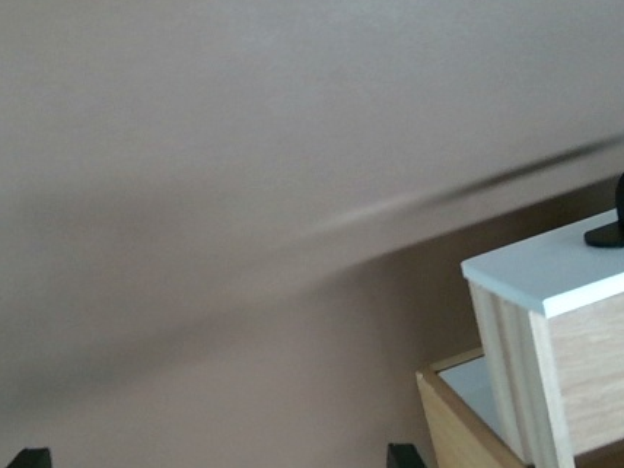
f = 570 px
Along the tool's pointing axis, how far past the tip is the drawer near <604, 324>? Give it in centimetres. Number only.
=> 19.1
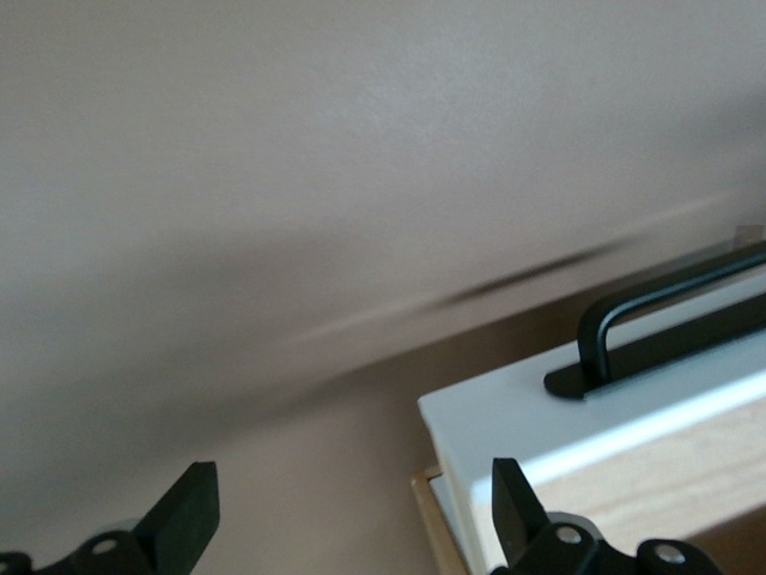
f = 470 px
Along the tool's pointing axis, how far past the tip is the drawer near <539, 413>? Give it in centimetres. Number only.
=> 4.8
